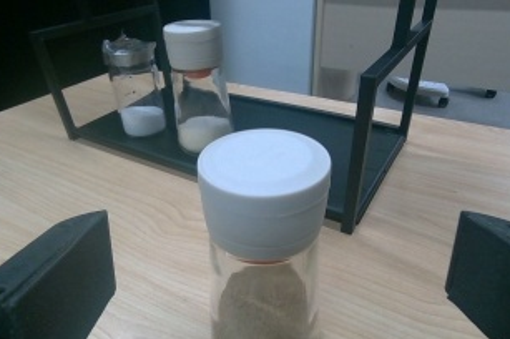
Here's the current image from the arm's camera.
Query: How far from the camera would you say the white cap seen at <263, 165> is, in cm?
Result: 14.5 centimetres
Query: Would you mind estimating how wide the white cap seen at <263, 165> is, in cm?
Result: 4.9 centimetres
